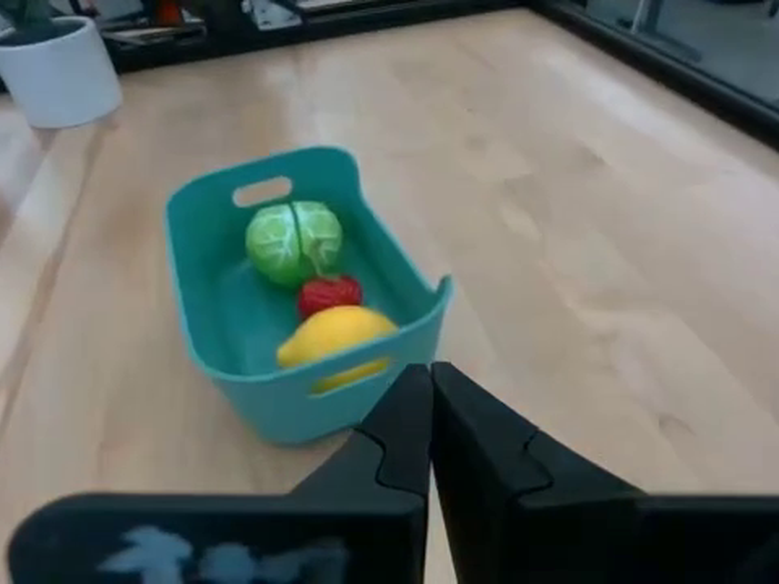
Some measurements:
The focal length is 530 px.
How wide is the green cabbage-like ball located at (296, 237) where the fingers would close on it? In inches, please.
Approximately 2.0 inches.
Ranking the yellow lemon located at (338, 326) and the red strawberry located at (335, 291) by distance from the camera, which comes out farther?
The red strawberry is farther.
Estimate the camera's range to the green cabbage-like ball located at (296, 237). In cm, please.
Depth: 27.8 centimeters.
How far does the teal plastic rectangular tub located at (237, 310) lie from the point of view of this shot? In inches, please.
It's about 11.4 inches away.
